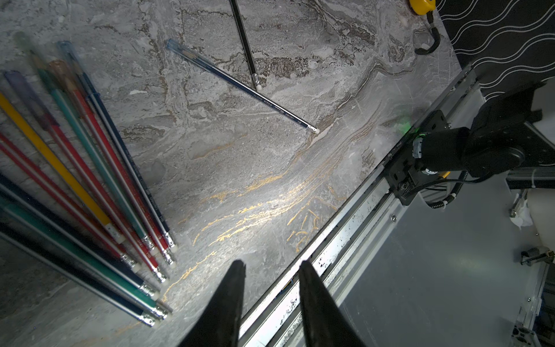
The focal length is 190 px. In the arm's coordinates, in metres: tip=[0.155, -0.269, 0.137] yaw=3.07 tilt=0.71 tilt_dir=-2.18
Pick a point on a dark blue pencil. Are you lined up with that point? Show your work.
Dark blue pencil: pixel (240, 87)
Spot straight below the gripper: (225, 228)
Error right in the image ≈ 0.012 m
Error up in the image ≈ 0.150 m
Image right, in the arm's axes = (cos(yaw), sin(yaw)) = (cos(3.07), sin(3.07)) = (-0.997, 0.072)
Image up, in the arm's axes = (-sin(yaw), cos(yaw)) = (-0.072, -0.997)
Move = error right * image right + error up * image up = 0.012 * (-0.997, 0.072) + 0.150 * (-0.072, -0.997) = (-0.023, -0.149) m
Goal = tip + move = (0.155, -0.269) + (-0.023, -0.149) = (0.132, -0.418) m
Distance to move = sqrt((-0.023)^2 + (-0.149)^2) = 0.151 m
Lined up (within 0.02 m)? 0.151 >= 0.02, so no
